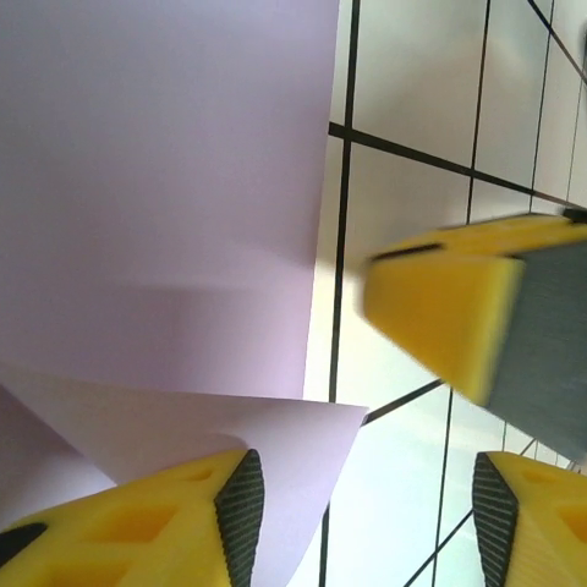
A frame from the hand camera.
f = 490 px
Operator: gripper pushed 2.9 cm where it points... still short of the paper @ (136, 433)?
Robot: No
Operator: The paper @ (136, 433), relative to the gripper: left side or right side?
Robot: Left, that's it.
